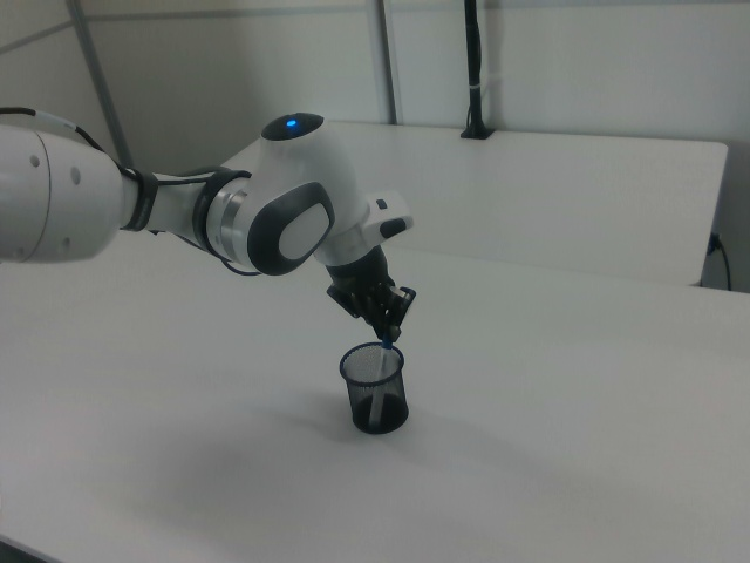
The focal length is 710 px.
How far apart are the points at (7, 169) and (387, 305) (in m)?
0.523
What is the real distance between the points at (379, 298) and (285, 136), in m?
0.267
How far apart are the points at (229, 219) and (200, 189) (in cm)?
6.9
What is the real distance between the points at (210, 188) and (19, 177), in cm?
26.6
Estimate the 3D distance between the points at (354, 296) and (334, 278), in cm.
5.2
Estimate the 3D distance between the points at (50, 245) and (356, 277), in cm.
38.9
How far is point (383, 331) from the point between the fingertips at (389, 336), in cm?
1.1
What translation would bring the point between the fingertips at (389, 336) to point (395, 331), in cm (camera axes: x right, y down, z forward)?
0.7, -0.9, -3.0
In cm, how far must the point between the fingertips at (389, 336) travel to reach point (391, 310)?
5.4
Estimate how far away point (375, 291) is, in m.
0.915
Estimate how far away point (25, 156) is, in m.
0.543
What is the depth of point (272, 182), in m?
0.742
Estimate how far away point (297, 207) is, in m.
0.742
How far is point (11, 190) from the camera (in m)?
0.530
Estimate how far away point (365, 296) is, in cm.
93.5
